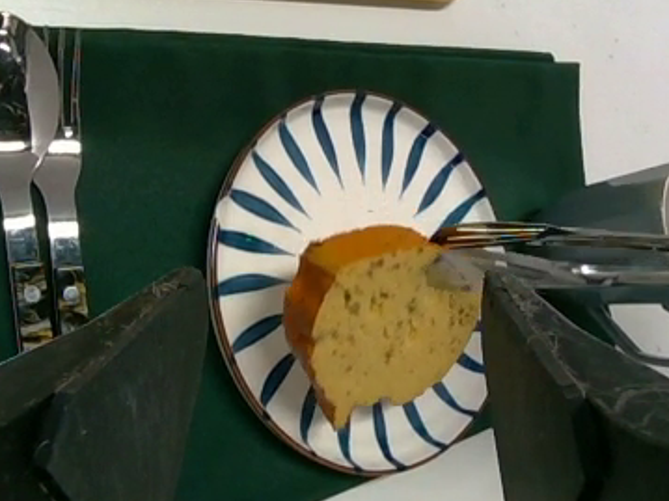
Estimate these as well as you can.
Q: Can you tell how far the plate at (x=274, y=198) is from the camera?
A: approx. 36.9 centimeters
